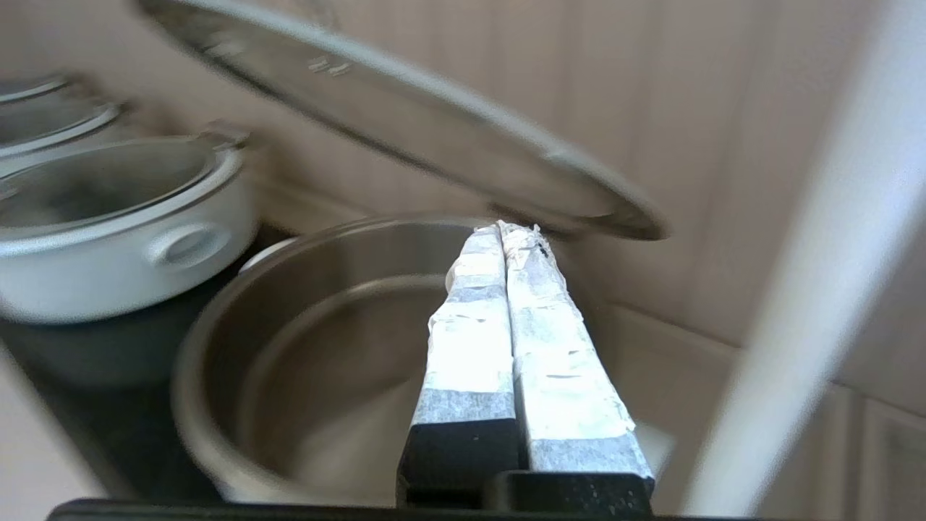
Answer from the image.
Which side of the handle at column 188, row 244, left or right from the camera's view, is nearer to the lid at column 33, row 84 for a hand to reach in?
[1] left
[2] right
[1]
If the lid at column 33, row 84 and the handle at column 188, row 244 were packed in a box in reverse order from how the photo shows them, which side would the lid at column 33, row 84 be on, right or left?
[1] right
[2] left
[1]
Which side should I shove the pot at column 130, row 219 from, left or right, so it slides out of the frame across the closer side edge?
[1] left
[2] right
[2]
